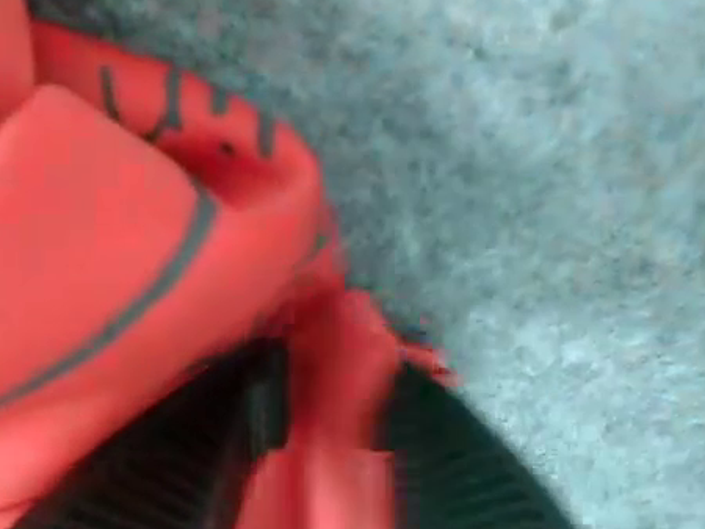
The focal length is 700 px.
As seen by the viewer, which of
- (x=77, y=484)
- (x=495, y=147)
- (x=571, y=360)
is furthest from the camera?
(x=571, y=360)

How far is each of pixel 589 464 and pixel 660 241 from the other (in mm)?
62

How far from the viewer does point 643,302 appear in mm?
131

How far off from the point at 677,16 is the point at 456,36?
0.099ft

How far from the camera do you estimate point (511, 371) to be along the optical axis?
144 mm

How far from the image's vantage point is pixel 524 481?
0.096m

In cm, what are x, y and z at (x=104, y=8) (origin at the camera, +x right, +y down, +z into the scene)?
(-3.6, -3.7, 10.1)

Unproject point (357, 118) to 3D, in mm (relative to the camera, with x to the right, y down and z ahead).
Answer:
(1, -23, 110)

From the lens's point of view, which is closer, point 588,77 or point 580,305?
point 588,77

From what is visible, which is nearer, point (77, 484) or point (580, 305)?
point (77, 484)

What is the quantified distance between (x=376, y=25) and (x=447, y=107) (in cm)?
1.7

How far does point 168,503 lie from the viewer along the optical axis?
0.300 feet

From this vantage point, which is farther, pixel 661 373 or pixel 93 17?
pixel 661 373

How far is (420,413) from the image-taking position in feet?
0.364

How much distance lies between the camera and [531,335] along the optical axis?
0.137m

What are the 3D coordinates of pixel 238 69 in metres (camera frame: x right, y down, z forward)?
(-0.017, -0.030, 0.106)

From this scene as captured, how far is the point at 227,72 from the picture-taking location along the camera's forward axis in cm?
10.7

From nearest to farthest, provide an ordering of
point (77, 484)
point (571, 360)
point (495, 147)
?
1. point (77, 484)
2. point (495, 147)
3. point (571, 360)

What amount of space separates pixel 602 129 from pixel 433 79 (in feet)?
0.090

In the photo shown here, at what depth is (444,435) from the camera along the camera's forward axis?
10.6 cm

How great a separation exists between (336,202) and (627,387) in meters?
0.072

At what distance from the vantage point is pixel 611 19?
99 mm

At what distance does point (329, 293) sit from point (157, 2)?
55 mm
